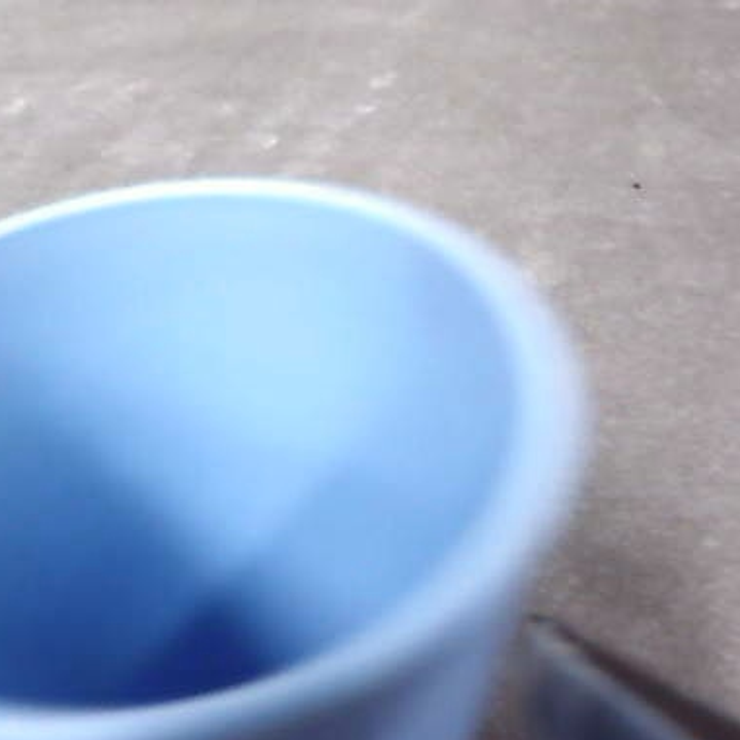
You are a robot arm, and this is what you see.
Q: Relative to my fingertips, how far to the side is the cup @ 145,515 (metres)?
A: 0.015 m to the left to line up with the cup @ 145,515.
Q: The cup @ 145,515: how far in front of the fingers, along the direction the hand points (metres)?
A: 0.006 m more.
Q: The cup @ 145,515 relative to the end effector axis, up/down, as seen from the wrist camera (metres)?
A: The cup @ 145,515 is 0.017 m up.
